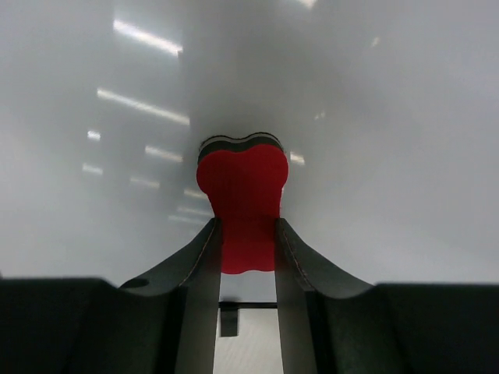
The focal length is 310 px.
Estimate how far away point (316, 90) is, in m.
0.131
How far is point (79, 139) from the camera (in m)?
0.147
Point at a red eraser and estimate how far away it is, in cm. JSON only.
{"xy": [243, 191], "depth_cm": 14.1}
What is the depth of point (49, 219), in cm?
17.5
